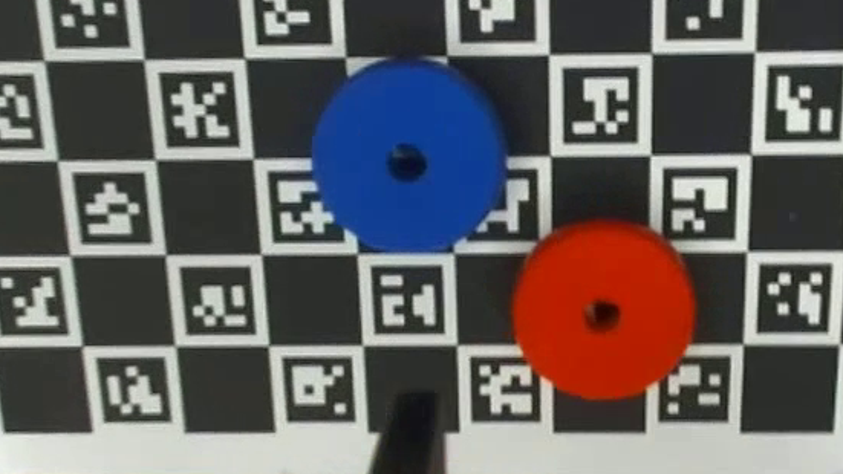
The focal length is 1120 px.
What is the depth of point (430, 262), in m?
0.23
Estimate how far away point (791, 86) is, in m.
0.22
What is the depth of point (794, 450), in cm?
24.2
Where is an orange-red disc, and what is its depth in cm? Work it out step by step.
Position in the image: (632, 265)
Endpoints: (511, 311), (695, 311)
Apparent span = 695 - 511 = 184 px
Real span: about 3.6 cm
Distance = focal length * real span / apparent span = 1120 * 3.6 / 184 = 21.9 cm
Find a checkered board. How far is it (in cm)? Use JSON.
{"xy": [89, 453], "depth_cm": 24.7}
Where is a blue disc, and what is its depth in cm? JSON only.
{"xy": [371, 127], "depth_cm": 21.5}
